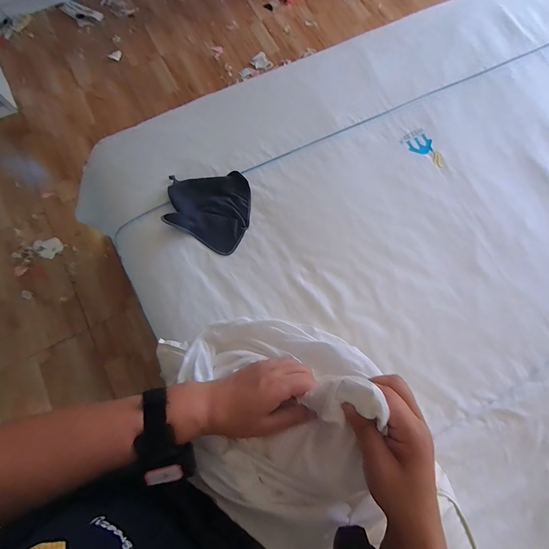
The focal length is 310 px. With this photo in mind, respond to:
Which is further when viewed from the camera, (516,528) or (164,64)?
(164,64)

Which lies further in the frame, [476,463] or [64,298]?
[64,298]

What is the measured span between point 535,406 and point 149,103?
1972 mm

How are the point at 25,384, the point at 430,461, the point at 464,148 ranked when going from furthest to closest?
the point at 25,384
the point at 464,148
the point at 430,461

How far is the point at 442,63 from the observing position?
1.06 metres

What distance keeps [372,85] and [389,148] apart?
0.796ft

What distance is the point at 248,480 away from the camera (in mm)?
359

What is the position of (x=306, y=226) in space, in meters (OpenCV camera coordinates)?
(0.091, -0.136, 0.889)

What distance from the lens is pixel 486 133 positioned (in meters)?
0.99

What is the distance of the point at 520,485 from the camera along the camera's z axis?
0.70m

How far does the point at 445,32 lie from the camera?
1100 millimetres

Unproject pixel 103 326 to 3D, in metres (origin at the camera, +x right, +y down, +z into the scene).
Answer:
(-0.809, 0.249, 1.469)

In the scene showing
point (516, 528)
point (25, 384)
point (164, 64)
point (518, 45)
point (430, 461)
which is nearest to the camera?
point (430, 461)

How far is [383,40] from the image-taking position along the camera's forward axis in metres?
1.07

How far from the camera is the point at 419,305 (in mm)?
824

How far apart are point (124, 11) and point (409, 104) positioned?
5.935ft

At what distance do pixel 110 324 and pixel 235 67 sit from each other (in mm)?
1521

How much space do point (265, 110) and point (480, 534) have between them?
1.22 meters

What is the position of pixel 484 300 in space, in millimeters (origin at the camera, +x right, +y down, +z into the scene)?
(567, 71, 837)

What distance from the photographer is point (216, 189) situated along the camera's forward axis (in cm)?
86.7

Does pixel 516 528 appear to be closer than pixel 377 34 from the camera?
Yes

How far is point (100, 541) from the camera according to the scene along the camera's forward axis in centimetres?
25.5

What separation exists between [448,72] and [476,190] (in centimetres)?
44.8
